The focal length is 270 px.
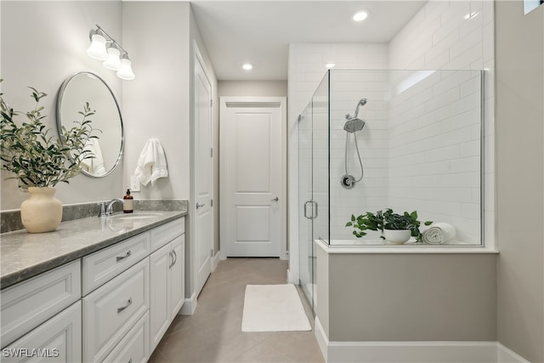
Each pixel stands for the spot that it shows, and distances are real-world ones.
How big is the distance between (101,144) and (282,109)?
8.56 ft

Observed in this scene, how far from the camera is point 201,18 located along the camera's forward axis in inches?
101

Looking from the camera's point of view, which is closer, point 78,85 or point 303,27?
point 78,85

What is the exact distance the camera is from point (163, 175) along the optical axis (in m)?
2.22

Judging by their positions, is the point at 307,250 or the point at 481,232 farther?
the point at 307,250

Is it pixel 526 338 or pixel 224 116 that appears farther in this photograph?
pixel 224 116

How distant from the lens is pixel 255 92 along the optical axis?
13.4 feet

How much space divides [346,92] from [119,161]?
1.91 metres

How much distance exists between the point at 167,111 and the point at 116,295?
1.58 meters

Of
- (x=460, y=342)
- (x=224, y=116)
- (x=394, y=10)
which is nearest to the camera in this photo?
(x=460, y=342)

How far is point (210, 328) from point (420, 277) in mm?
1550

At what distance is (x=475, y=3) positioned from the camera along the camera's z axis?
1798 millimetres

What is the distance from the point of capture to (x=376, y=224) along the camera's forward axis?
185cm

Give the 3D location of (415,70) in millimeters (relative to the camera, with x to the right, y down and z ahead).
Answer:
(1091, -842, 2045)

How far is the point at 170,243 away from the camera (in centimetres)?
192

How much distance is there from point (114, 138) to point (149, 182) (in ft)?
1.44

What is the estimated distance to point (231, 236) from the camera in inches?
161

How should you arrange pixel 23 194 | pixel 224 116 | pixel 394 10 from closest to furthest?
pixel 23 194, pixel 394 10, pixel 224 116

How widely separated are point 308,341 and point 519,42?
225cm

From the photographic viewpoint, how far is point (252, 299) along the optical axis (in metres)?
2.59

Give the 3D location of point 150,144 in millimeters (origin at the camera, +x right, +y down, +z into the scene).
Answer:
(-1000, -302, 2217)

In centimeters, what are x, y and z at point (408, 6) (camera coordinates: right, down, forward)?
(123, -158, 242)

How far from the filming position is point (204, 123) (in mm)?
2959
